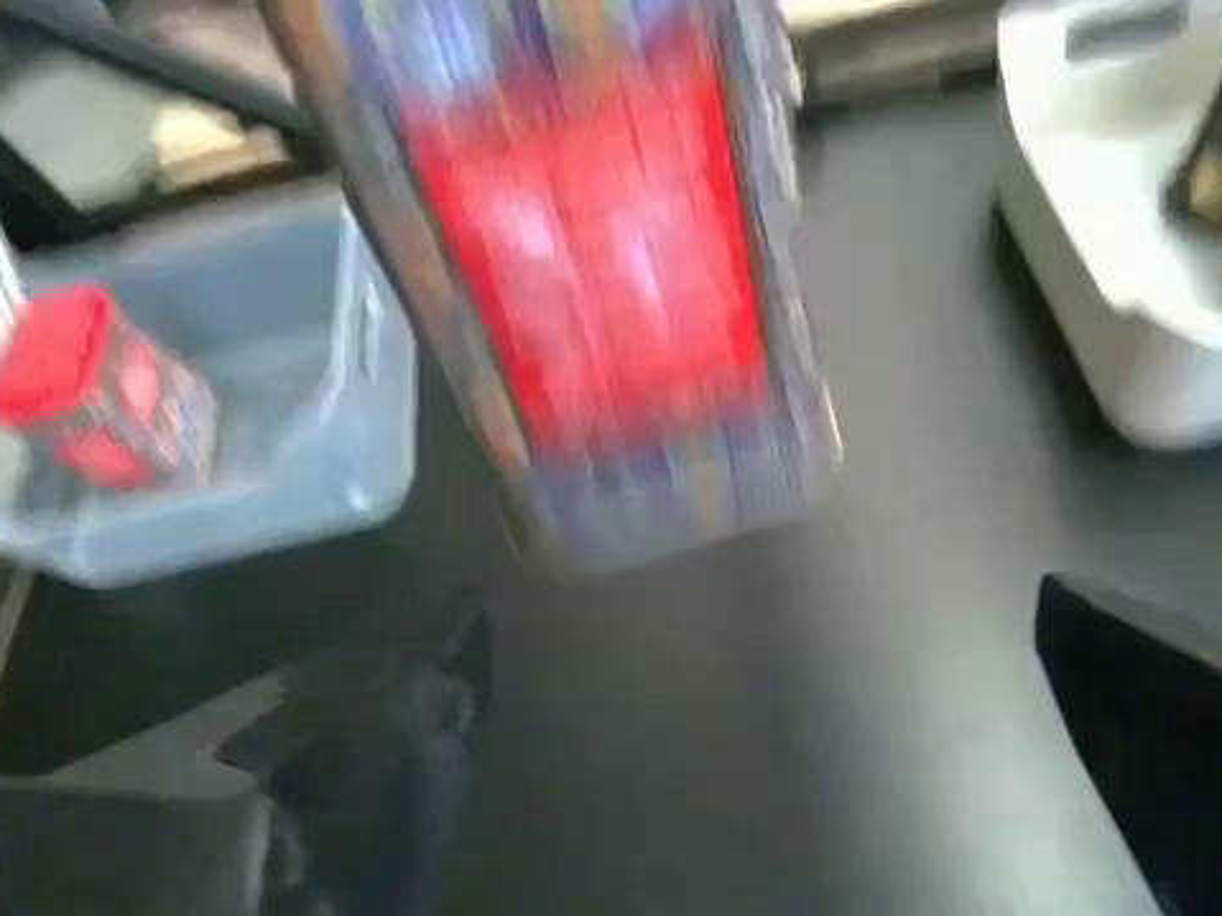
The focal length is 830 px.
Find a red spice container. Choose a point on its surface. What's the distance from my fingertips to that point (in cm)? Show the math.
Where the fingertips would meet: pixel (780, 605), depth ≈ 10.9 cm
Red spice container: pixel (88, 389), depth ≈ 35.9 cm
Forward = object depth - fingertip depth = 35.9 - 10.9 = 25.0 cm
Right of the fingertips ≈ -27.8 cm
Down from the fingertips ≈ -5.1 cm
Straight-line distance = √(forward² + right² + down²) = √(25.0² + (-27.8)² + (-5.1)²) = 37.7 cm
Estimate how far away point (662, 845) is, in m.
0.301
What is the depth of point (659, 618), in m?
0.348
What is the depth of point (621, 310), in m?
0.091
